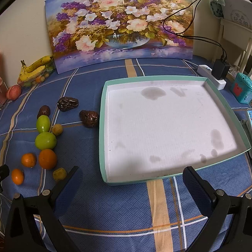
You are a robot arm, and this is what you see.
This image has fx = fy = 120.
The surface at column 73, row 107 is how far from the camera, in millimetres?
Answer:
267
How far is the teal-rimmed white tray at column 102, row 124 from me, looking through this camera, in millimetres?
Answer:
203
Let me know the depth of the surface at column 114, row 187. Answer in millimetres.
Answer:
162
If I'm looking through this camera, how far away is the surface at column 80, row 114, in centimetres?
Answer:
24.0
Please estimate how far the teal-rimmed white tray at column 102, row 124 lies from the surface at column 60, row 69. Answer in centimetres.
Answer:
39.3
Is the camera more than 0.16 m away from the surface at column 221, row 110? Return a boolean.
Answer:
True
